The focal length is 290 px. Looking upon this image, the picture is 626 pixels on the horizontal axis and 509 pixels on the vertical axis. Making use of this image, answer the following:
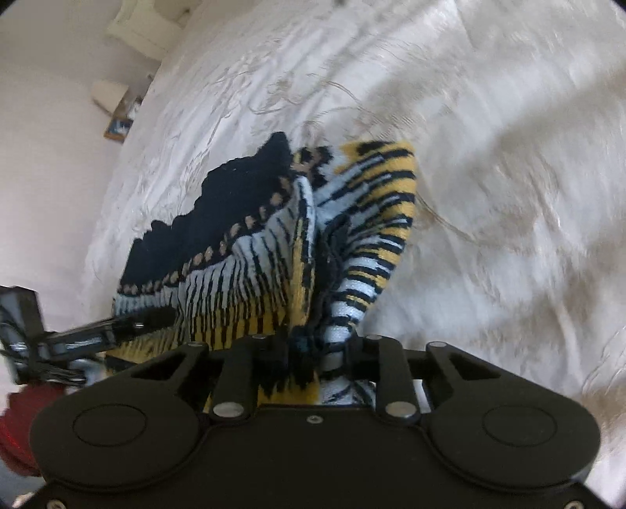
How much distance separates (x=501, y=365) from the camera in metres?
0.088

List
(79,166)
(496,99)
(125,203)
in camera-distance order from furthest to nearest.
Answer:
1. (79,166)
2. (125,203)
3. (496,99)

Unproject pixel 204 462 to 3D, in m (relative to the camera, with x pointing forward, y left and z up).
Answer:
(0.039, 0.020, -0.037)

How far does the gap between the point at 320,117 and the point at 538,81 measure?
149 mm

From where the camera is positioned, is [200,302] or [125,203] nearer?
[200,302]

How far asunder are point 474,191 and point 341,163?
0.079 metres

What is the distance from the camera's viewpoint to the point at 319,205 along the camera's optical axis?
6.39 inches

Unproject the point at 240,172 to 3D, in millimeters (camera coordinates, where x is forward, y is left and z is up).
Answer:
(225, 63, 68)

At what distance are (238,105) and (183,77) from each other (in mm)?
632

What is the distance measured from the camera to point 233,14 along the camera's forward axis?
2.052ft

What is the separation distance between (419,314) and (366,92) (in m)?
0.146

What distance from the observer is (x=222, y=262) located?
0.711 ft

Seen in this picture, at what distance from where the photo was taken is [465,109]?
12.2 centimetres

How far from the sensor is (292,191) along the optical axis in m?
0.179

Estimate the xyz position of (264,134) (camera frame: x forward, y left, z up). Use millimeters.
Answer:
(241, 47, 108)

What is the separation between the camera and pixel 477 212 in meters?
0.110

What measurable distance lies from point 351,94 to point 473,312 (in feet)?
0.532

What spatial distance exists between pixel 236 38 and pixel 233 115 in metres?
0.353

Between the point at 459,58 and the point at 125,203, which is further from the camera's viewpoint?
the point at 125,203

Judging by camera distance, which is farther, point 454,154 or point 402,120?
point 402,120

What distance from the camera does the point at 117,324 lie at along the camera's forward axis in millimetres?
203

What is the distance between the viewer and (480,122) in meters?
0.116

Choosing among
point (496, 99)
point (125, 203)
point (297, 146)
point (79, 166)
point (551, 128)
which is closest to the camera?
point (551, 128)
